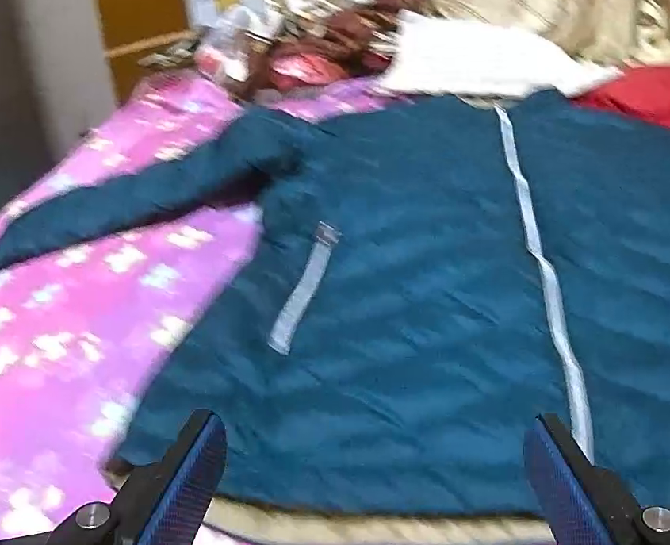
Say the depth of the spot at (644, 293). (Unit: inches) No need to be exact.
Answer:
11 in from the camera.
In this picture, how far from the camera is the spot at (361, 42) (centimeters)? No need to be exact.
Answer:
96 cm.
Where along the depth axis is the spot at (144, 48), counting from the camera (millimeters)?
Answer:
I'd estimate 1282 mm.
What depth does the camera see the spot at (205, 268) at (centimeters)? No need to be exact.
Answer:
I'd estimate 43 cm.
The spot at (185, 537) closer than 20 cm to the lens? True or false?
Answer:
True
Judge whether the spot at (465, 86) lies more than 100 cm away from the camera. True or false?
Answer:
False
